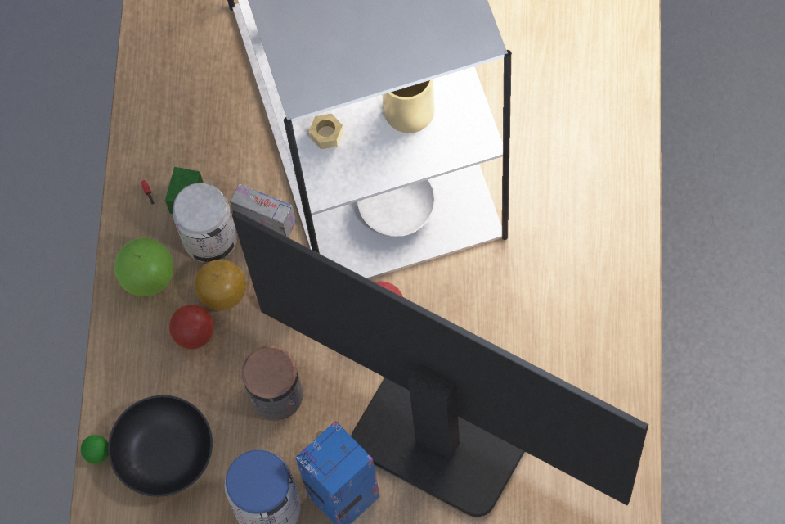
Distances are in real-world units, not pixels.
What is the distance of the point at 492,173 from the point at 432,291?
201 millimetres

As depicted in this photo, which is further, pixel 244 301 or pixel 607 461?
pixel 244 301

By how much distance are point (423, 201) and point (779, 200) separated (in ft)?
3.60

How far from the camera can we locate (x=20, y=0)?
4050 mm

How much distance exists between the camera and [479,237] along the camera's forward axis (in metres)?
2.94

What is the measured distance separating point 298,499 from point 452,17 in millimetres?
730

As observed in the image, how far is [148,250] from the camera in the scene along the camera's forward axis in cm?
288.5

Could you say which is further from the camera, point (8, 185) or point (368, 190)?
point (8, 185)

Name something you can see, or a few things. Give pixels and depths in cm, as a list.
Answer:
- monitor (441, 385): 257.9 cm
- ball (191, 327): 285.6 cm

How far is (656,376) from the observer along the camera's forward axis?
286.4 cm

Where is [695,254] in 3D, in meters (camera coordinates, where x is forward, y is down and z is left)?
(3.795, -0.014, -0.556)

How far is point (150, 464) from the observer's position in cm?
284.6

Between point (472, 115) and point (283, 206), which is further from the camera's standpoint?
point (283, 206)

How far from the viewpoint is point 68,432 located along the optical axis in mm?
3725

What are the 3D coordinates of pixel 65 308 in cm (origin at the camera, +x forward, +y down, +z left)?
(381.2, 8.5, 60.3)

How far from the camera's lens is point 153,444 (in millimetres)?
2856

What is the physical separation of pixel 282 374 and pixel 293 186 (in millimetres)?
334

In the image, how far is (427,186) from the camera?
9.689 feet
